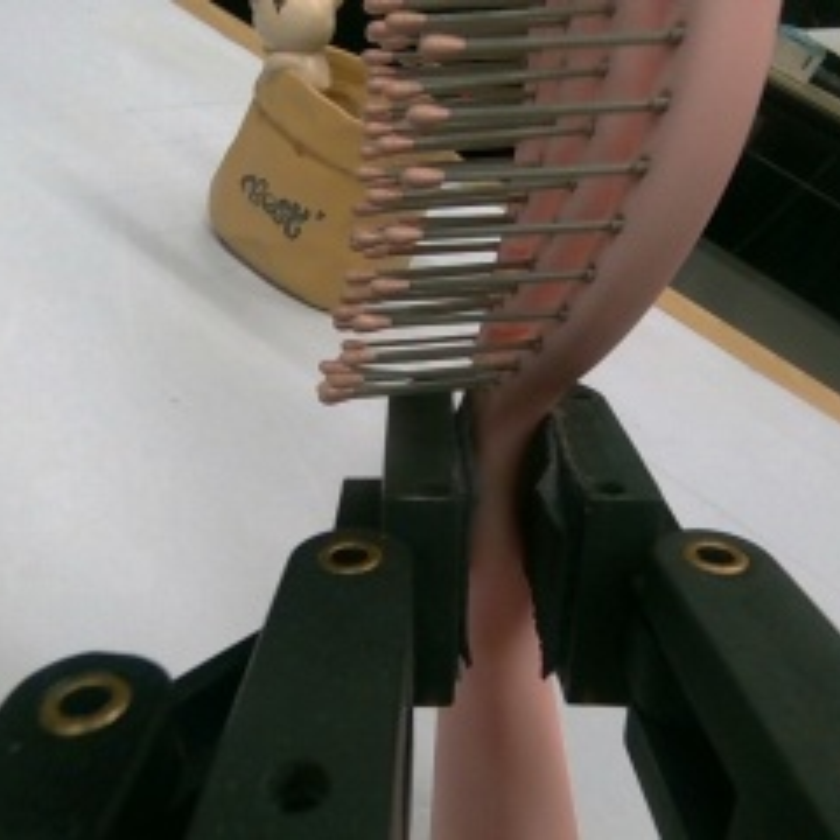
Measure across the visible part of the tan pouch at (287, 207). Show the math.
Real span ≈ 7.5 cm
Edge pixels: (287, 75), (287, 288)
Apparent span = 288 - 75 = 213 px
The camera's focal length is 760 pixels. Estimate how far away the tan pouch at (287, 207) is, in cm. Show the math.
Depth = focal length × real span / apparent span = 760 × 7.5 / 213 = 26.8 cm
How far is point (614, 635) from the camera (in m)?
0.080
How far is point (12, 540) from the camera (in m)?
0.178
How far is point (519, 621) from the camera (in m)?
0.096
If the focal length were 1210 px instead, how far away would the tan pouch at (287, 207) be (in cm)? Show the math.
Depth = focal length × real span / apparent span = 1210 × 7.5 / 213 = 42.6 cm
